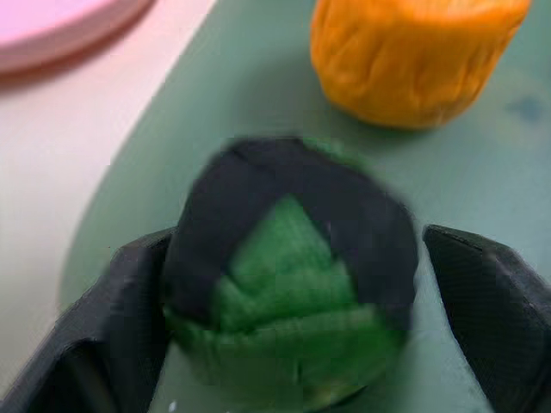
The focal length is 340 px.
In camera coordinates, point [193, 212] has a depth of 70 millimetres.
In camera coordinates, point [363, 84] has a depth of 110 millimetres.
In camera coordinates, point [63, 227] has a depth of 127 millimetres.
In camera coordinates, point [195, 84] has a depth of 157 millimetres.
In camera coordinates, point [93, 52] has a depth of 174 millimetres.
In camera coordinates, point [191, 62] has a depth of 164 millimetres.
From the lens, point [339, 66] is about 112 millimetres away.
